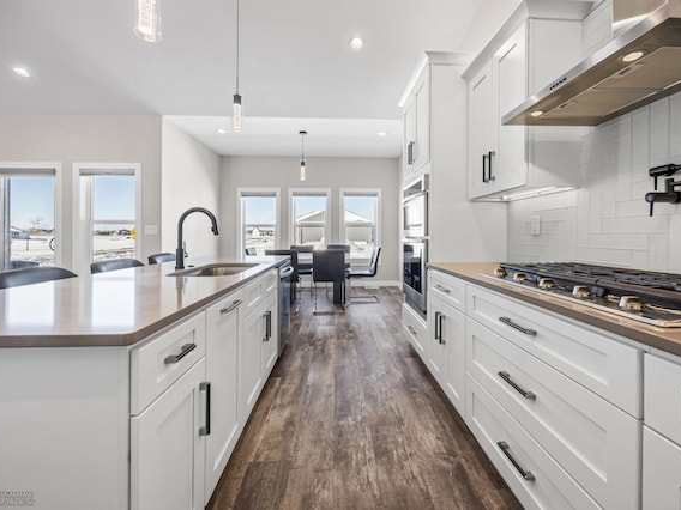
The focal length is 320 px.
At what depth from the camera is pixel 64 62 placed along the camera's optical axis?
12.0ft

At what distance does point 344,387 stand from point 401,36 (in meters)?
3.27

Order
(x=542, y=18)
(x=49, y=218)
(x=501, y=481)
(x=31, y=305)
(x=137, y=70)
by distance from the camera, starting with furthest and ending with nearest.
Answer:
(x=49, y=218) → (x=137, y=70) → (x=542, y=18) → (x=501, y=481) → (x=31, y=305)

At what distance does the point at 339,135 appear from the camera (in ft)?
17.6

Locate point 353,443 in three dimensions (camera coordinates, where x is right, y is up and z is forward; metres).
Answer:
(0.07, -0.96, 1.64)

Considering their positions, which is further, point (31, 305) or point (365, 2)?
point (365, 2)

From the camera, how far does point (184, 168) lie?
5150 mm

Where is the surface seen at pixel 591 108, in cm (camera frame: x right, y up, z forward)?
(114, 67, 144)

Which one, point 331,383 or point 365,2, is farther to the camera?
point 365,2

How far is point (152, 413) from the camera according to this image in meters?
0.77

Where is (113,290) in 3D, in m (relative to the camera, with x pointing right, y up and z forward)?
(-0.84, -0.13, 1.22)

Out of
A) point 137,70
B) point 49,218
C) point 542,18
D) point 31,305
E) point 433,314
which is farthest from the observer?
point 49,218

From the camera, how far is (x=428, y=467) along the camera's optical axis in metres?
1.46

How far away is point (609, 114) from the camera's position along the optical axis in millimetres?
1501

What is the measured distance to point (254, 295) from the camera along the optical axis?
184 centimetres

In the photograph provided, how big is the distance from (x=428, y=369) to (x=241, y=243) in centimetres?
537

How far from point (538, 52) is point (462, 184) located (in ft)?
2.93

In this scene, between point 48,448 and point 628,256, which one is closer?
point 48,448

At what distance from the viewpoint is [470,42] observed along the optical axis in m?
3.07

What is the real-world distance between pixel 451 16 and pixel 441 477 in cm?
359

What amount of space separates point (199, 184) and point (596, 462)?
607 centimetres

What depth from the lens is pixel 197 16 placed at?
300cm

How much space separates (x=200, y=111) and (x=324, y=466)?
174 inches
